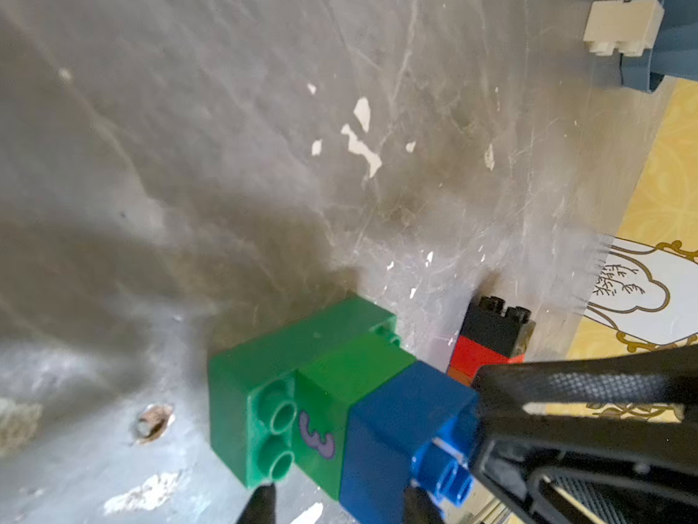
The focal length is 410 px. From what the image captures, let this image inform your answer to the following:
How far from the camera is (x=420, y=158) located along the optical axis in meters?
0.161

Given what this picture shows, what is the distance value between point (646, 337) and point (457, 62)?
0.634m

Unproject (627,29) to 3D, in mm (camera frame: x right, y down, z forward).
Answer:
(157, -123, 244)

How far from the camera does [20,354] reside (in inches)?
2.96

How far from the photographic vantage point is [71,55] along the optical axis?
69mm

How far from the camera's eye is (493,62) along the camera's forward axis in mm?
182

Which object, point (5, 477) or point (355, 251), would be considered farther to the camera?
point (355, 251)

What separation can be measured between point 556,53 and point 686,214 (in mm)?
534

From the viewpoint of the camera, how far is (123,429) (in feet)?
0.316

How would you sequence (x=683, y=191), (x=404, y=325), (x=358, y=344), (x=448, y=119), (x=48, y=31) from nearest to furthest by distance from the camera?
(x=48, y=31), (x=358, y=344), (x=448, y=119), (x=404, y=325), (x=683, y=191)

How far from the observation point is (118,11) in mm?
73

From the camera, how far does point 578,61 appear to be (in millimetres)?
264

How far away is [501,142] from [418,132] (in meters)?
0.079

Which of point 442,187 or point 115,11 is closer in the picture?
point 115,11

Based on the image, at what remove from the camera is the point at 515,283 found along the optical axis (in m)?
0.306

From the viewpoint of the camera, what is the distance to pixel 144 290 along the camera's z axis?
3.57 inches

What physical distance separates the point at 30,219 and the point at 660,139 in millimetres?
789

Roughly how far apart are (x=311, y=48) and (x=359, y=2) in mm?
21

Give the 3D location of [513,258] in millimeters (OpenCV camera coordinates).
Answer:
(112, -2, 286)

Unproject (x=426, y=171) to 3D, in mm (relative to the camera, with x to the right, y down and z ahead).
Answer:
(31, -34, 167)

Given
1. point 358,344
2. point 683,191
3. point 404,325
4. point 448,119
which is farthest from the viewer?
point 683,191

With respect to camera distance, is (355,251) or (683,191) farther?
(683,191)

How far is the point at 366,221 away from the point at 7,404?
10.8 cm
